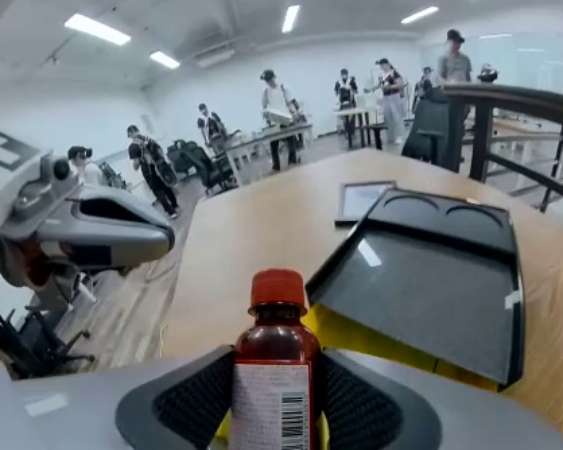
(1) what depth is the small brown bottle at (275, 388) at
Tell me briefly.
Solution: About 2.9 inches from the camera.
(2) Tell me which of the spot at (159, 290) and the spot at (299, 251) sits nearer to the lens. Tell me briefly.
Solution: Should be the spot at (299, 251).
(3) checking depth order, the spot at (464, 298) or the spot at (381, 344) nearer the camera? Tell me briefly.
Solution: The spot at (464, 298) is closer to the camera.
